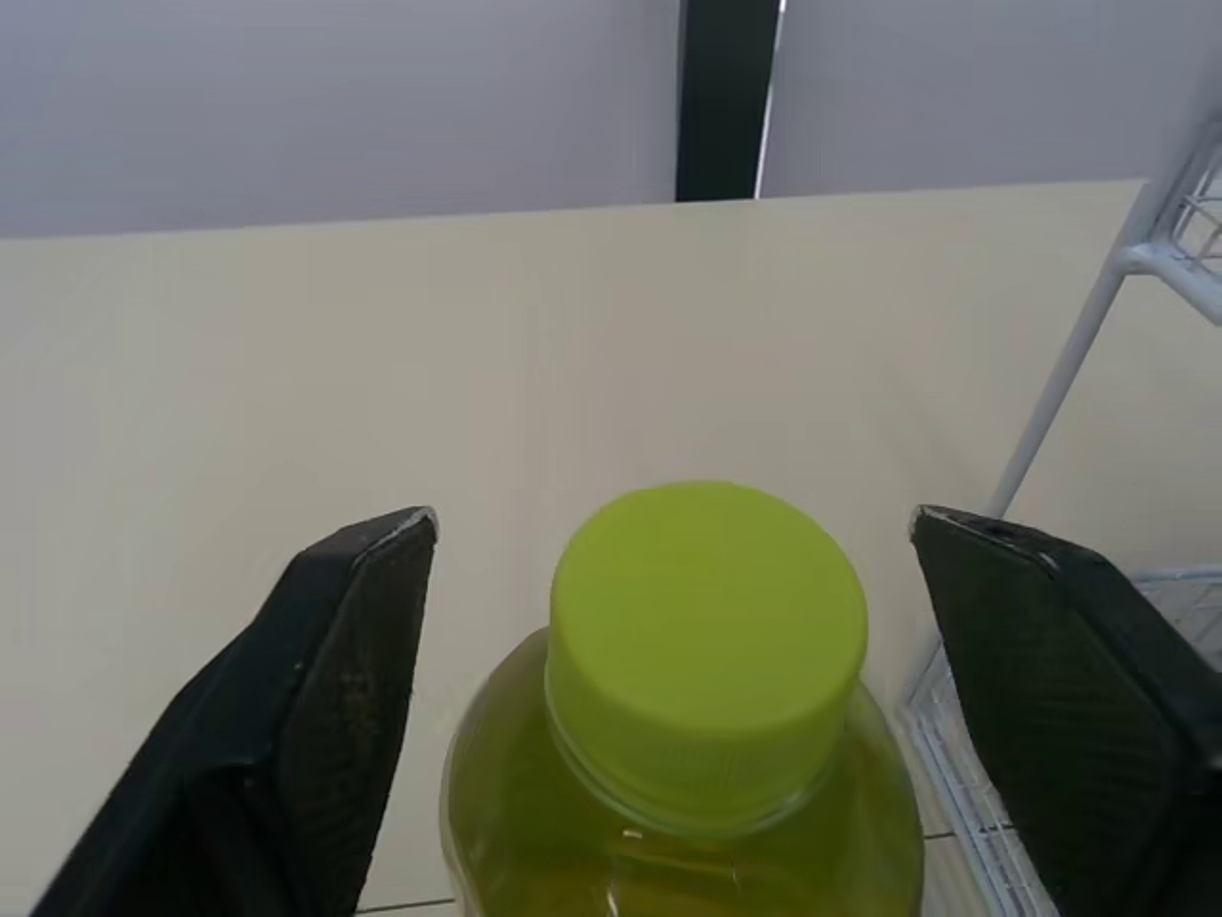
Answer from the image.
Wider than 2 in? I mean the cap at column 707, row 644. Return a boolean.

False

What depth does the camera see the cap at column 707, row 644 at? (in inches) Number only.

2.5

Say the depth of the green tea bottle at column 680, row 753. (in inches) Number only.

2.4

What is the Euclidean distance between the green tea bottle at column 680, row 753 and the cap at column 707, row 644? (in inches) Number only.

0.3

